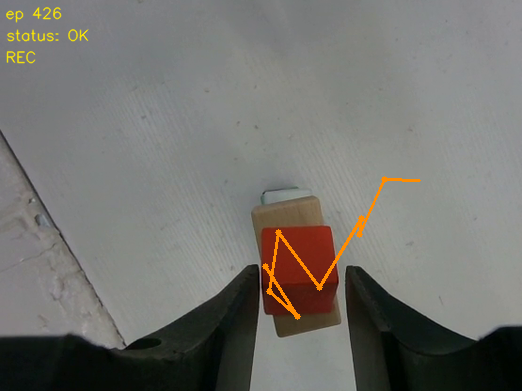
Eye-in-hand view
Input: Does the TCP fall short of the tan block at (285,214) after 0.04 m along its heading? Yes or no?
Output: No
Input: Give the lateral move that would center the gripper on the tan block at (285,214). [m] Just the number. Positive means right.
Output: -0.008
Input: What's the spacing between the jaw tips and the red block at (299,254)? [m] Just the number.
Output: 0.014
